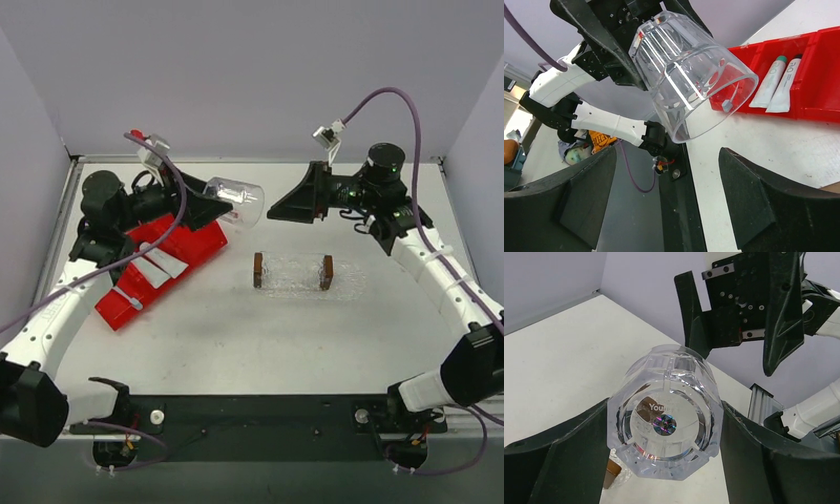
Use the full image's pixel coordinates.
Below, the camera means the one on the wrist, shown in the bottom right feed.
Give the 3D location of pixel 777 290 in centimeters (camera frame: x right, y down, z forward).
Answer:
(9.5, -7.9, 19.6)

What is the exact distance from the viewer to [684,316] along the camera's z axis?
0.837 feet

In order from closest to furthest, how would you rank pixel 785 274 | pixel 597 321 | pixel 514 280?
1. pixel 785 274
2. pixel 514 280
3. pixel 597 321

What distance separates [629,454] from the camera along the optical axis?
121 mm

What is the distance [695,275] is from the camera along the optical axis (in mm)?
731

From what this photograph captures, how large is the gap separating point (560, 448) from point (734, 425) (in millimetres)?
70

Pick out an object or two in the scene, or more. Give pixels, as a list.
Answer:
- clear faceted cup (665, 409)

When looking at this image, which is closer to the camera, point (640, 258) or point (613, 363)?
point (613, 363)

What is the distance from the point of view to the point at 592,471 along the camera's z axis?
0.329 feet

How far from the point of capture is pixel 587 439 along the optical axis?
9.6cm

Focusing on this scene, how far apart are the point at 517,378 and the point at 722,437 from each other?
537 mm

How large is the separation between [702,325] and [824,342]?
0.624 meters

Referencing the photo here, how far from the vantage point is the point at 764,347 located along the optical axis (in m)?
0.190

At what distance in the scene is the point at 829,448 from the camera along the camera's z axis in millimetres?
785

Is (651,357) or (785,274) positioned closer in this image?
(651,357)

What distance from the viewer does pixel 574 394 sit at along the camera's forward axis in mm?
530

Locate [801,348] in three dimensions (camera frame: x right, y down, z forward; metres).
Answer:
(0.437, -0.098, 0.731)
